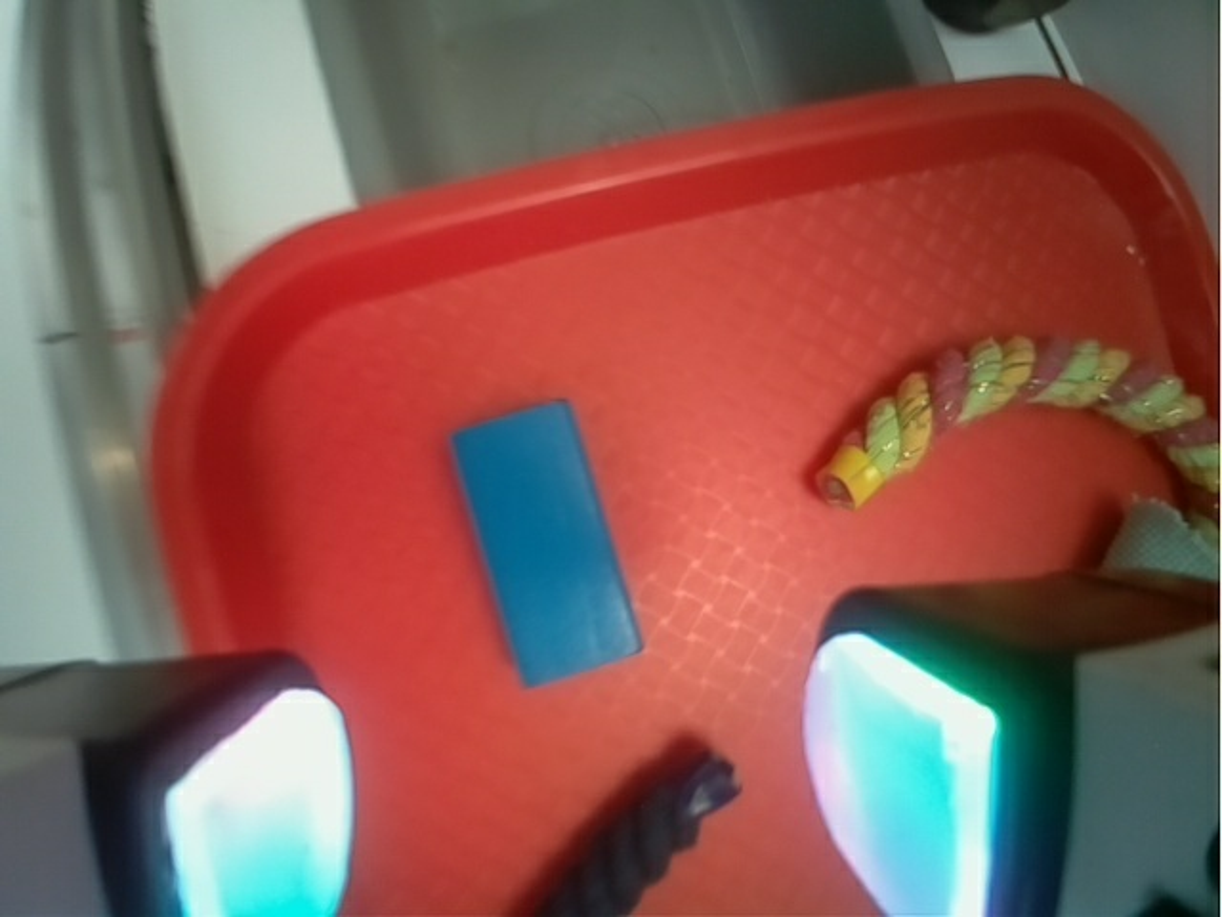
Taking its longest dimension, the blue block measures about 59 millimeters.
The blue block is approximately 28 millimeters in width.
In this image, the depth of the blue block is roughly 142 millimeters.
